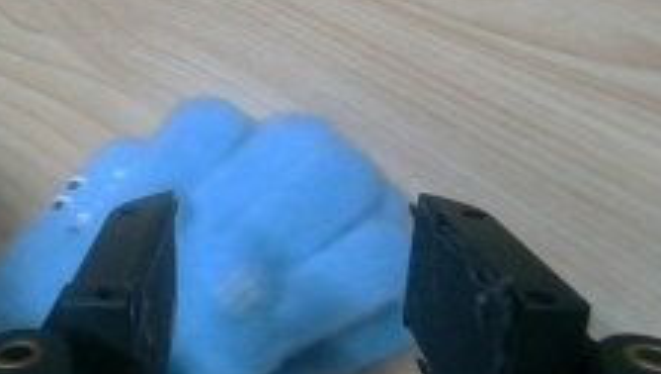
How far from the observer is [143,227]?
0.090 metres

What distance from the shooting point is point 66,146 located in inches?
7.03

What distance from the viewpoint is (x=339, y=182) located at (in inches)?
5.78

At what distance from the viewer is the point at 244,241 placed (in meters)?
0.140

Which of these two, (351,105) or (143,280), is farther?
(351,105)

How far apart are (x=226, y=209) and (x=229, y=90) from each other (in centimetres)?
5.2

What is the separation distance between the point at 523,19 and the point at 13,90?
152 millimetres

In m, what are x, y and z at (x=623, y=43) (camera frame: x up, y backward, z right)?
(0.038, -0.187, 0.076)

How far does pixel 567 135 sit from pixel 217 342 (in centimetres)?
10.3

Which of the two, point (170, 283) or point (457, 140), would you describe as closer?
point (170, 283)

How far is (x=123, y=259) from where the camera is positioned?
79 millimetres

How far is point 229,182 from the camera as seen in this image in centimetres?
15.0

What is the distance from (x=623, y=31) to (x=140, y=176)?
5.29 inches

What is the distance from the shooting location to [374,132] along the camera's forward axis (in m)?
0.176

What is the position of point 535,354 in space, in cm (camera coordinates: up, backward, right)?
(-1.9, -7.6, 2.3)

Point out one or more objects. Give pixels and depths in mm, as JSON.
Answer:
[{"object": "light blue glove", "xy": [271, 265], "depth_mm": 137}]

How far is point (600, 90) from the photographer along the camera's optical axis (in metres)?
0.179
